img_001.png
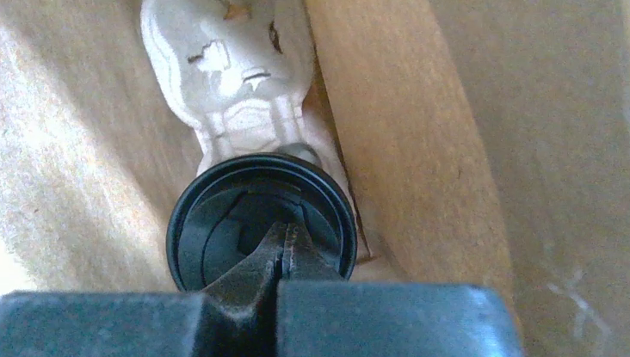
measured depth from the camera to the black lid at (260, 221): 14.3 cm
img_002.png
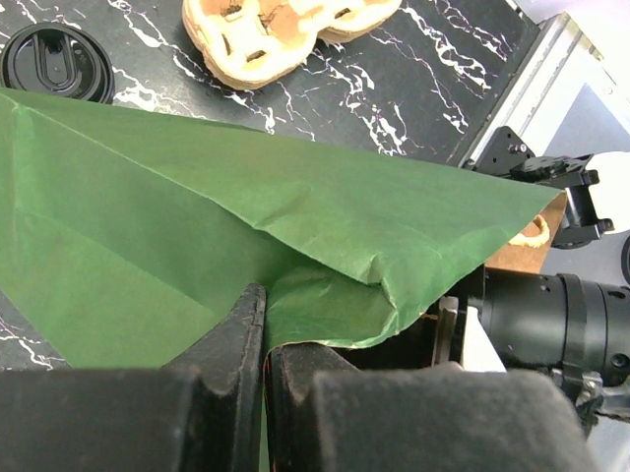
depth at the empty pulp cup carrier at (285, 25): 39.7 cm
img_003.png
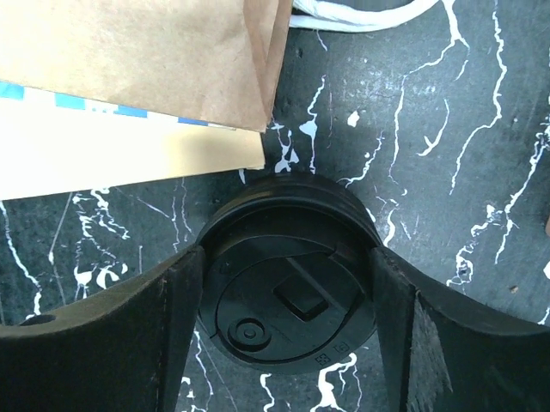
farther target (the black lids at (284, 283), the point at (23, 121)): The point at (23, 121)
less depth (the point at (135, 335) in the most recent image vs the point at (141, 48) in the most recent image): The point at (135, 335) in the most recent image
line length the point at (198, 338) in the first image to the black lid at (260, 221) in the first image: 10.9 cm
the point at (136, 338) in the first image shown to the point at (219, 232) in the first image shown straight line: 11.4 cm
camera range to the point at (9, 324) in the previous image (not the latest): 33.7 cm
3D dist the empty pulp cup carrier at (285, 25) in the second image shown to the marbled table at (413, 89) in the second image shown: 18.4 cm
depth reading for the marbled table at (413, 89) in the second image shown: 51.1 cm
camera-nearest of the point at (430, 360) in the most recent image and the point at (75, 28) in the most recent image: The point at (430, 360) in the most recent image
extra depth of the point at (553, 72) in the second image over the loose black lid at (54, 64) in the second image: 27.5 cm
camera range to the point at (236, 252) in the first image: 14.5 cm
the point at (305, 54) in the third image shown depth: 16.4 cm
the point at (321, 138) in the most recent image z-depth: 17.5 cm
